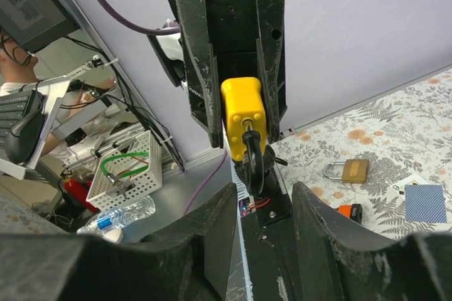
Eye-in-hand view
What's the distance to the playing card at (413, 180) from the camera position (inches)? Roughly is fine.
21 in, roughly.
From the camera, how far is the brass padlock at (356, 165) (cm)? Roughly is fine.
The depth is 60 cm.
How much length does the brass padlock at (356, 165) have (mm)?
105 mm or so.
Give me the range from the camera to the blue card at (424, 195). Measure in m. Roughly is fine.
I'd say 0.50 m.
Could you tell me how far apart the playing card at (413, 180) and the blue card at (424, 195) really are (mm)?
Roughly 45 mm.
